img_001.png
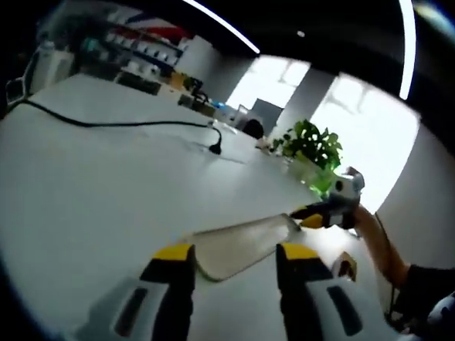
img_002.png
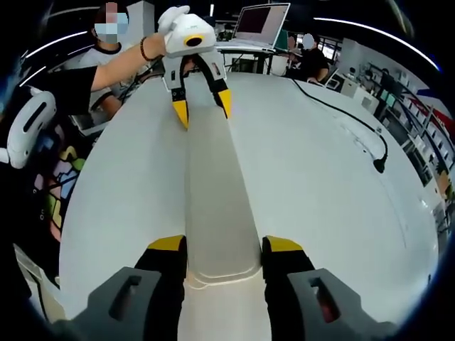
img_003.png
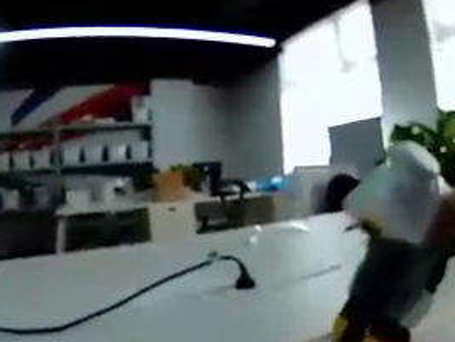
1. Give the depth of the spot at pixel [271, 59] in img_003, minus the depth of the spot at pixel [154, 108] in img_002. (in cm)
441.1 centimeters.
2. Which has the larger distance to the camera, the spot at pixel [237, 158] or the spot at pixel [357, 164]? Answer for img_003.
The spot at pixel [237, 158].
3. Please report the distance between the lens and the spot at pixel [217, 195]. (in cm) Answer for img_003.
About 316.9 centimeters.
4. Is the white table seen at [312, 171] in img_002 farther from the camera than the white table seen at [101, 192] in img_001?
Yes.
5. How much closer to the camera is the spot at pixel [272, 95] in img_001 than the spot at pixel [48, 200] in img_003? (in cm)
137.9 centimeters.
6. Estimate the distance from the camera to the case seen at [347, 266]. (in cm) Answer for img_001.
About 19.6 centimeters.
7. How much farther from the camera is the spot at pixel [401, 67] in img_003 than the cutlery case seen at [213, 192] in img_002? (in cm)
262.3 centimeters.
